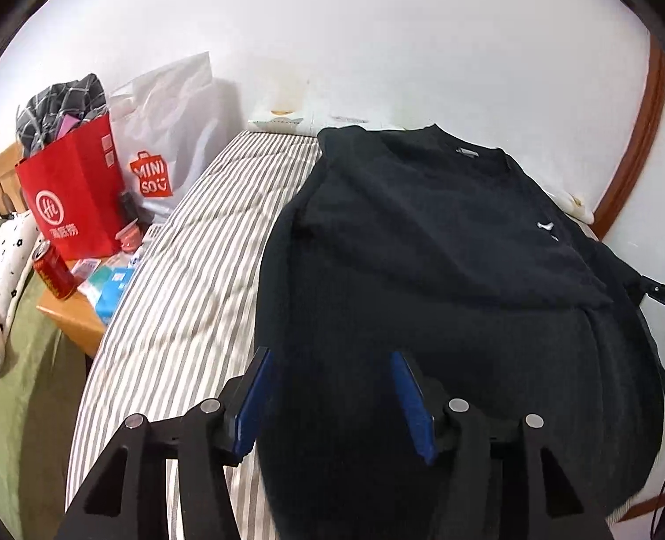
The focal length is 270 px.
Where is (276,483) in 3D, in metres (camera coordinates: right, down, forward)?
(-0.030, 0.112, 0.107)

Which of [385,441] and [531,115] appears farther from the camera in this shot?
[531,115]

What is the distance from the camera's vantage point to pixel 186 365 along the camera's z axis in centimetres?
15.1

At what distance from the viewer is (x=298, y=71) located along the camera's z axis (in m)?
0.380

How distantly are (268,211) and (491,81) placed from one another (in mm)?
484

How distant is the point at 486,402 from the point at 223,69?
59.6 cm

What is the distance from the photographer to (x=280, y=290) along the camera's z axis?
185mm

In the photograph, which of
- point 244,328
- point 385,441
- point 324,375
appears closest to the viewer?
point 385,441

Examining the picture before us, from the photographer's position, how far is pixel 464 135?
0.438 meters

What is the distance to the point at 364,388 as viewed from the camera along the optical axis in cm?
15.3

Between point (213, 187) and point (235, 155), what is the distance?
90mm

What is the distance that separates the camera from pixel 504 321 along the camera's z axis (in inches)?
7.72

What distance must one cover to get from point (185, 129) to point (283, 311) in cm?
38.0

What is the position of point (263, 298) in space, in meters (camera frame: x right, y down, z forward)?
(-0.048, 0.019, 0.180)

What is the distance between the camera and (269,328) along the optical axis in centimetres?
16.5

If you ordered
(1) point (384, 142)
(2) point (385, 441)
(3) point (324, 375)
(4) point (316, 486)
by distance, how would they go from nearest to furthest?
(4) point (316, 486) < (2) point (385, 441) < (3) point (324, 375) < (1) point (384, 142)

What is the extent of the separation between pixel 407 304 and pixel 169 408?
18.5cm

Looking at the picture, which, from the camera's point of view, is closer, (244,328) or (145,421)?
(145,421)

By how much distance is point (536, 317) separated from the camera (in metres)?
0.202

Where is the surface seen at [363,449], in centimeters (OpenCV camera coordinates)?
(1.7, 10.0, 12.7)

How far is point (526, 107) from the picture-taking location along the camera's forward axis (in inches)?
14.49

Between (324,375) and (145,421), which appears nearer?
(145,421)

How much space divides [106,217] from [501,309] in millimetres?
599
